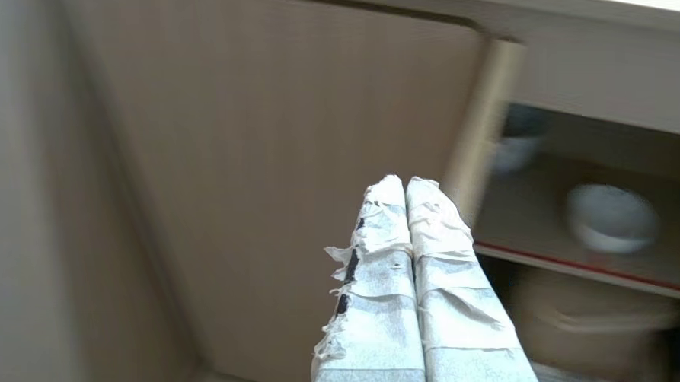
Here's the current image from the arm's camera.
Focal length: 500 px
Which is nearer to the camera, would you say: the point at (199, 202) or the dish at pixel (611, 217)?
The point at (199, 202)
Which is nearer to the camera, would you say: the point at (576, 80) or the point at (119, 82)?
The point at (576, 80)
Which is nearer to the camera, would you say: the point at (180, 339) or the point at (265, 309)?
The point at (265, 309)
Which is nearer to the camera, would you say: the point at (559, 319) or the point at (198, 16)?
The point at (198, 16)
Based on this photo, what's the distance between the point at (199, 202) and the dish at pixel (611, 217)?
62.7 cm
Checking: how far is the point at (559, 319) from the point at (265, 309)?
48.5 cm
